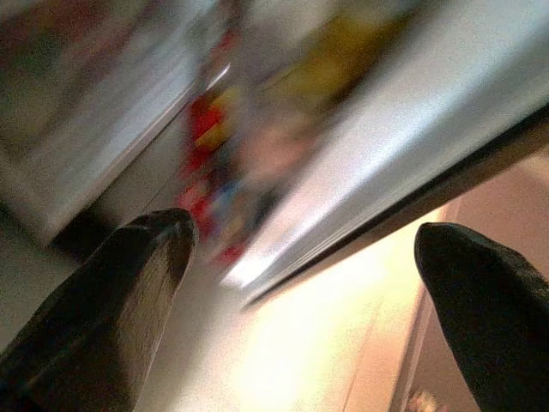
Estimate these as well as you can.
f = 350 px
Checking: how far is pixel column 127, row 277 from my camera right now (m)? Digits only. 0.063
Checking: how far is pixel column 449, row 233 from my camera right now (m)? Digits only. 0.088
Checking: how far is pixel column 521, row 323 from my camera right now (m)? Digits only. 0.065
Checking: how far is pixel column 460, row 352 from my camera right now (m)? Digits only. 0.081
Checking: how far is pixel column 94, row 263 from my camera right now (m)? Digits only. 0.065
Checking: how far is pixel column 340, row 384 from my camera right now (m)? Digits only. 0.838
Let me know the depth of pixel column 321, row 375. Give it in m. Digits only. 0.834
